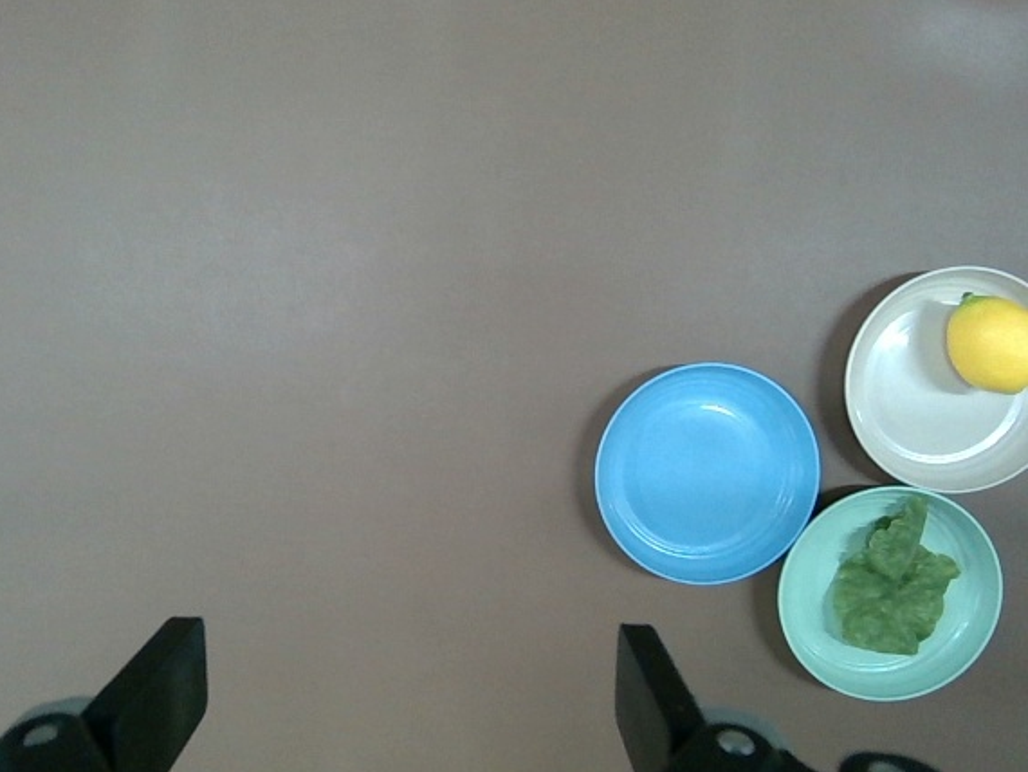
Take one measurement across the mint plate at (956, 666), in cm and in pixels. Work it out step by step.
Physical span ≈ 19.6 cm
Opposite edges: (890, 487), (890, 700)
Apparent span = 700 − 487 = 213 px
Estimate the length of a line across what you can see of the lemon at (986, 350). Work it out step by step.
Physical span ≈ 7.8 cm
Opposite edges: (986, 296), (986, 390)
Apparent span = 390 − 296 = 94 px
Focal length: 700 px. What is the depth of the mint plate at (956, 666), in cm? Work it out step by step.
Depth = focal length × physical span ÷ apparent span = 700 × 19.6 ÷ 213 = 64.4 cm
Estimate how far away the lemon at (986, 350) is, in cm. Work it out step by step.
Depth = focal length × physical span ÷ apparent span = 700 × 7.8 ÷ 94 = 58.1 cm
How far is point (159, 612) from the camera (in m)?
0.662
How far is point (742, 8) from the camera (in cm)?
60.4
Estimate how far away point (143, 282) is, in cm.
63.6
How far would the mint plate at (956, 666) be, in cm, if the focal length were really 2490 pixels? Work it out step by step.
Depth = focal length × physical span ÷ apparent span = 2490 × 19.6 ÷ 213 = 229.1 cm
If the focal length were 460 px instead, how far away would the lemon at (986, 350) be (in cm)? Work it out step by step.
Depth = focal length × physical span ÷ apparent span = 460 × 7.8 ÷ 94 = 38.2 cm
